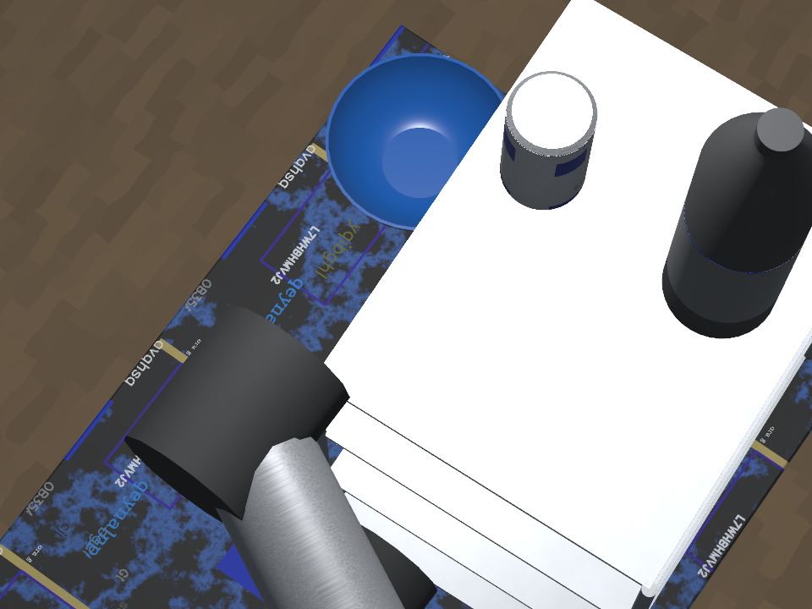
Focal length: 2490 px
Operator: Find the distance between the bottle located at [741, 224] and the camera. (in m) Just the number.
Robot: 1.6
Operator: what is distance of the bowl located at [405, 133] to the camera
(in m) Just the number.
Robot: 2.4
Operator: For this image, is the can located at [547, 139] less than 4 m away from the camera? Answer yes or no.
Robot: Yes.
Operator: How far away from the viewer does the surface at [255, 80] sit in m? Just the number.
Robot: 3.4
